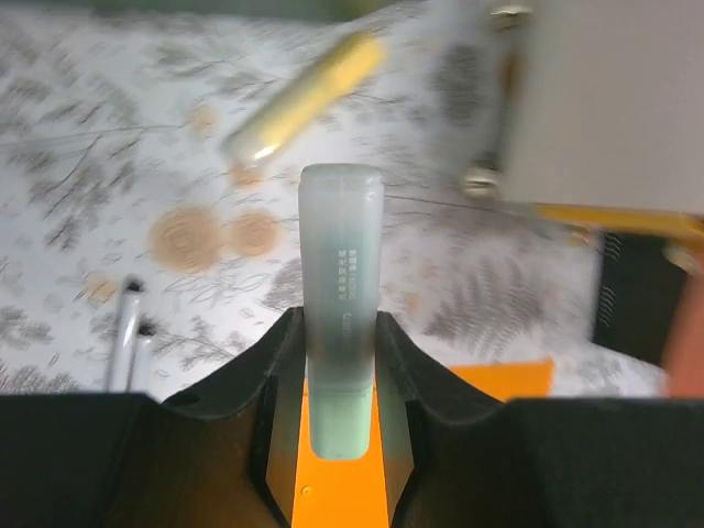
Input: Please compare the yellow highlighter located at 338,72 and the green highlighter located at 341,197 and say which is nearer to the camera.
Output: the green highlighter
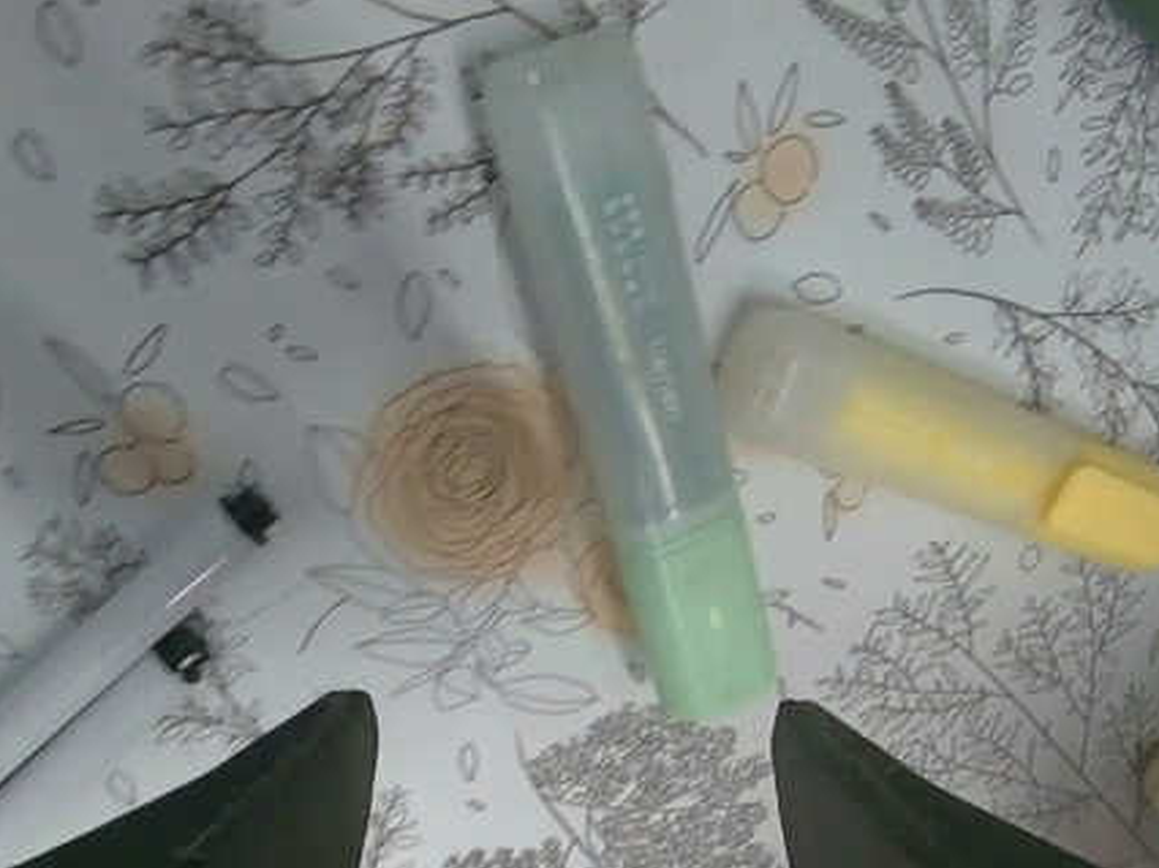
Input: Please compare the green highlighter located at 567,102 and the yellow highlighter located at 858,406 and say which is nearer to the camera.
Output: the green highlighter
